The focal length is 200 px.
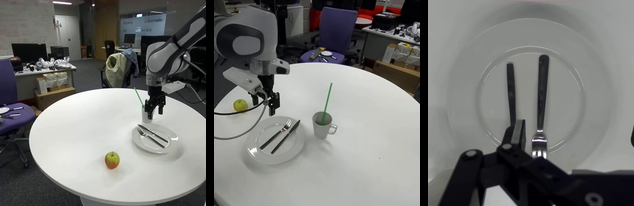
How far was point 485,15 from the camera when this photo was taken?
0.30 m

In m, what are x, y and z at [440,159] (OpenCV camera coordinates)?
(-0.156, 0.097, 0.345)

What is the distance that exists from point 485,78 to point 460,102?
54mm

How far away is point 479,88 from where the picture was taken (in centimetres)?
31.6

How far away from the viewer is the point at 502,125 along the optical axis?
0.33m

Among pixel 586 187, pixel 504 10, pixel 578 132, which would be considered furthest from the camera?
pixel 578 132

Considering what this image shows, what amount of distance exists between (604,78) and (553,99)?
87 millimetres

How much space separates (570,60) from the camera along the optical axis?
0.31m

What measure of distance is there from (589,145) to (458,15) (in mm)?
291

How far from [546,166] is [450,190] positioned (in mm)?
43

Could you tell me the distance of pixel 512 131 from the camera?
5.49 inches

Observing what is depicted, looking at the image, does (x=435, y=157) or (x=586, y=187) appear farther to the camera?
(x=435, y=157)

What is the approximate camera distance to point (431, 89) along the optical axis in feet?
1.06

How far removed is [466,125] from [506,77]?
0.10m

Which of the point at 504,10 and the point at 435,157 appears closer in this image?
the point at 504,10

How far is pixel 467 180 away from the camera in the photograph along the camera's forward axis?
88 mm

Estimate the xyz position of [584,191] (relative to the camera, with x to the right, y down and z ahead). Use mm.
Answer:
(21, 34, 74)

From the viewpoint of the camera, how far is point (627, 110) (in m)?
0.33

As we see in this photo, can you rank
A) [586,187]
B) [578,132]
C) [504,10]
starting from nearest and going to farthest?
[586,187] → [504,10] → [578,132]

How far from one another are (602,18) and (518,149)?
27.7 centimetres

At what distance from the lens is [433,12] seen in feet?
0.99

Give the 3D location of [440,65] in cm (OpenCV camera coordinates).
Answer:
(-14.3, -6.0, 31.6)

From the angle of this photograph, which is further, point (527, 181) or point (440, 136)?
point (440, 136)
